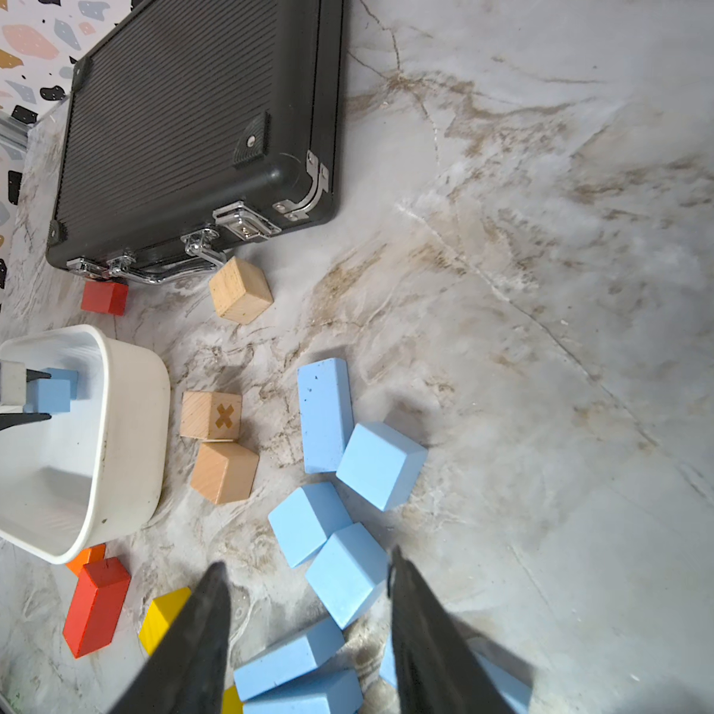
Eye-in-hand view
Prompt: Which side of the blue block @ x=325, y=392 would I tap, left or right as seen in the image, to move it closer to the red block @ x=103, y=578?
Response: right

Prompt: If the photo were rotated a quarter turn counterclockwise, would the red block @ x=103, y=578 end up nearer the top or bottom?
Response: bottom

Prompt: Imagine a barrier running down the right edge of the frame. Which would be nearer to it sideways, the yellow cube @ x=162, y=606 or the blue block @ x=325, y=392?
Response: the blue block

